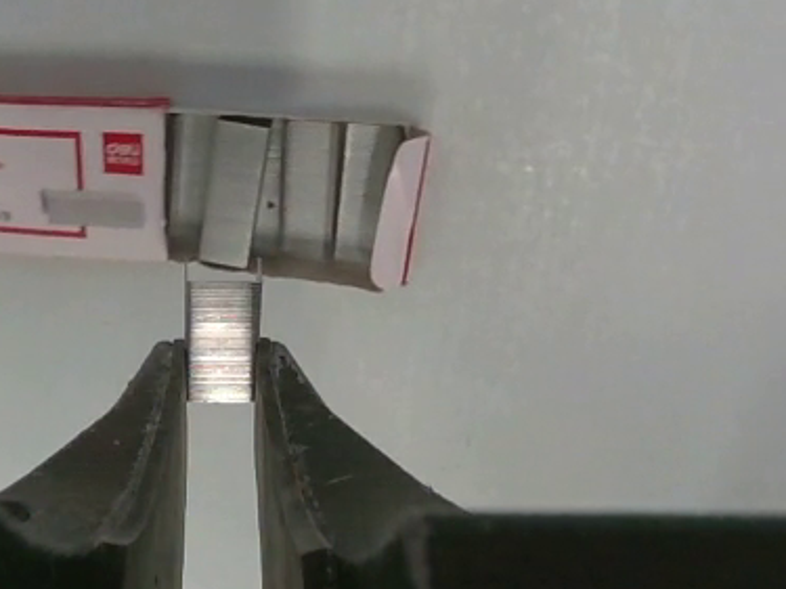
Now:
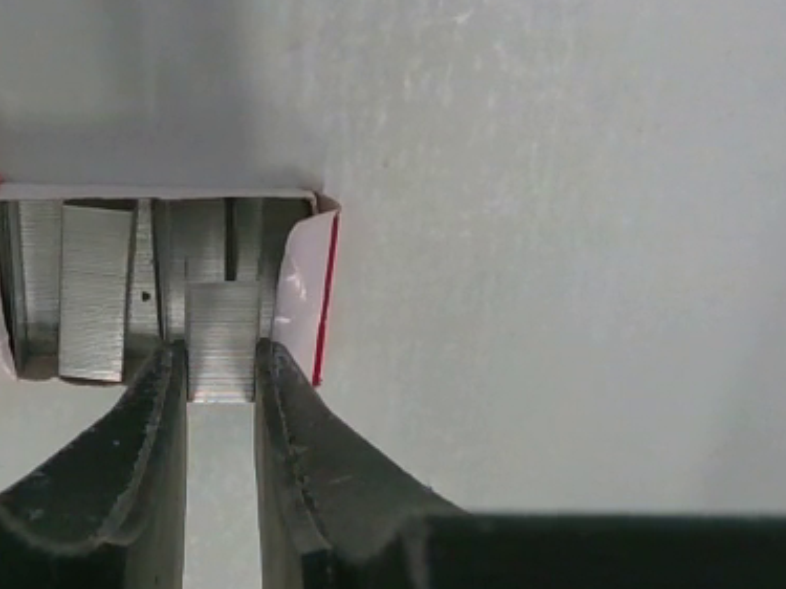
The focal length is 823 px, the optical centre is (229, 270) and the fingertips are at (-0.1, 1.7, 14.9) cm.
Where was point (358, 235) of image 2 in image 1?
[441, 164]
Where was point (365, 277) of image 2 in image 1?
[444, 200]
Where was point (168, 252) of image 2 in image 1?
[293, 163]
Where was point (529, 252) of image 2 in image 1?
[580, 189]
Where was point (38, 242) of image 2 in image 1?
[195, 150]
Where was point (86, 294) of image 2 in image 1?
[227, 193]
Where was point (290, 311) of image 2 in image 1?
[384, 216]
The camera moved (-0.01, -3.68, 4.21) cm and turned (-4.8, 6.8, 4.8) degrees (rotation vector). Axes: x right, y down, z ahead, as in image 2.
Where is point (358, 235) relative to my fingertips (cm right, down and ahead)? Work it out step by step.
In image 1: (441, 164)
Lens distortion: small
With the camera's turn undone = (441, 164) rotated by (4.8, -6.8, -4.8) degrees = (330, 83)
Shift in y = 83 - 235 = -152 px
Pixels from centre = 83 - 270 = -187 px
Depth = (focal length · move down - pixels from centre · move ahead) / shift = (823 · (-3.68) - (-187) · 4.21) / (-152) = (-3028.64 - (-787.27)) / (-152) = -2241.37 / (-152) = 14.7 cm
Right of the camera = (x - centre x) · depth / focal length = (358 - 229) · 14.7 / 823 = 2.3 cm
Down from the camera = (y - centre y) · depth / focal length = (235 - 270) · 14.7 / 823 = -0.6 cm
Offset = (right, down, depth) - fingertips = (2.3, -0.6, 14.7) - (-0.1, 1.7, 14.9) = (2.4, -2.3, -0.2) cm
Would the fingertips close on that exact spot? no
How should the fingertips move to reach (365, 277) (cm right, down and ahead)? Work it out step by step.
In image 1: (444, 200)
Lens distortion: small
With the camera's turn undone = (444, 200) rotated by (4.8, -6.8, -4.8) degrees = (335, 119)
Shift in y = 119 - 277 = -158 px
Pixels from centre = 119 - 270 = -151 px
Depth = (focal length · move down - pixels from centre · move ahead) / shift = (823 · (-3.68) - (-151) · 4.21) / (-158) = (-3028.64 - (-635.71)) / (-158) = -2392.93 / (-158) = 15.1 cm
Right of the camera = (x - centre x) · depth / focal length = (365 - 229) · 15.1 / 823 = 2.5 cm
Down from the camera = (y - centre y) · depth / focal length = (277 - 270) · 15.1 / 823 = 0.1 cm
Offset = (right, down, depth) - fingertips = (2.5, 0.1, 15.1) - (-0.1, 1.7, 14.9) = (2.6, -1.6, 0.2) cm
Would the fingertips close on that exact spot? maybe
